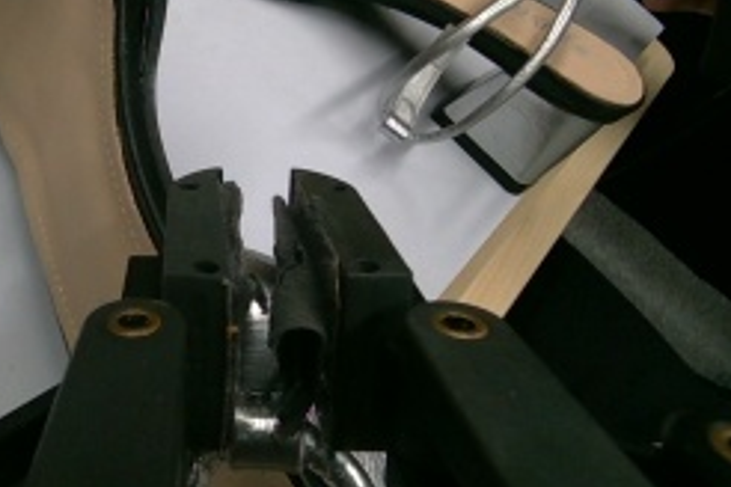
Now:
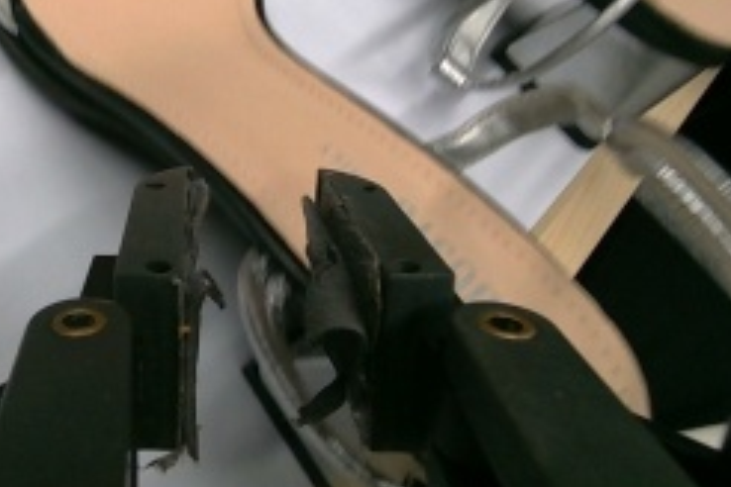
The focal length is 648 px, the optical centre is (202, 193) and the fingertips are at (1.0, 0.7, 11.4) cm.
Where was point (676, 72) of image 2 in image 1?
[581, 127]
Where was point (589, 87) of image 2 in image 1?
[513, 139]
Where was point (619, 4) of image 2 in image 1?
[526, 69]
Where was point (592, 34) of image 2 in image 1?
[507, 94]
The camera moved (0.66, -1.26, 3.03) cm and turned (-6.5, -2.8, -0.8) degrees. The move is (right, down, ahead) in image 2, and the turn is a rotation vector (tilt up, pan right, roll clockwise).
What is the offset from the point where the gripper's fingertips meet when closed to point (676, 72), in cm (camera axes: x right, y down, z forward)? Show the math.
Same point in image 1: (581, 127)
Lens distortion: small
Without the rotation = (581, 127) rotated by (6.5, 2.8, 0.8) degrees = (634, 54)
Disparity in x = 634 − 676 = -42 px
Pixels from centre = 634 − 202 = 432 px
Depth = (focal length × move right − pixels from centre × move ahead) / disparity = (648 × 0.66 − 432 × 3.03) / (-42) = (427.68 − 1308.96) / (-42) = -881.28 / (-42) = 21.0 cm
Right of the camera ≈ 15.6 cm
Down from the camera ≈ -4.0 cm
From the fingertips = (right, down, depth) − fingertips = (15.6, -4.0, 21.0) − (1.0, 0.7, 11.4) = (14.6, -4.7, 9.6) cm
If I closed now, would that point be between the fingertips? no
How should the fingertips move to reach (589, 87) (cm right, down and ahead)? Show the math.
Same point in image 1: (513, 139)
Lens distortion: small
Without the rotation = (513, 139) rotated by (6.5, 2.8, 0.8) degrees = (560, 66)
Disparity in x = 560 − 589 = -29 px
Pixels from centre = 560 − 202 = 358 px
Depth = (focal length × move right − pixels from centre × move ahead) / disparity = (648 × 0.66 − 358 × 3.03) / (-29) = (427.68 − 1084.74) / (-29) = -657.06 / (-29) = 22.7 cm
Right of the camera ≈ 13.7 cm
Down from the camera ≈ -3.7 cm
From the fingertips = (right, down, depth) − fingertips = (13.7, -3.7, 22.7) − (1.0, 0.7, 11.4) = (12.7, -4.4, 11.3) cm
If I closed now, would that point be between the fingertips? no
